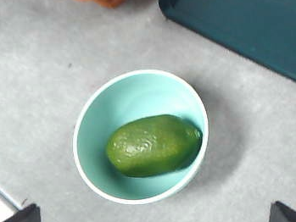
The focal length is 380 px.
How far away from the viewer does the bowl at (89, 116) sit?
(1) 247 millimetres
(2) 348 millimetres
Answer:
2
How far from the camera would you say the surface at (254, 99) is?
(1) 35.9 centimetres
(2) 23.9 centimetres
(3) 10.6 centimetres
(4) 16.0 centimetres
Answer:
1
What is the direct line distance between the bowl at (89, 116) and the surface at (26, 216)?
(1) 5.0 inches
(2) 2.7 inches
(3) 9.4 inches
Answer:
3
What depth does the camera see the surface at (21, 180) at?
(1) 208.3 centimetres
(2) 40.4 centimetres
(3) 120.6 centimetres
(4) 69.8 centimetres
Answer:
2
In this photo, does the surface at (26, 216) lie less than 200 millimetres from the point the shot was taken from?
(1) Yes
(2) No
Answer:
1
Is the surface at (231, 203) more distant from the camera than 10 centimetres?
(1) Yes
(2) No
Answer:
1
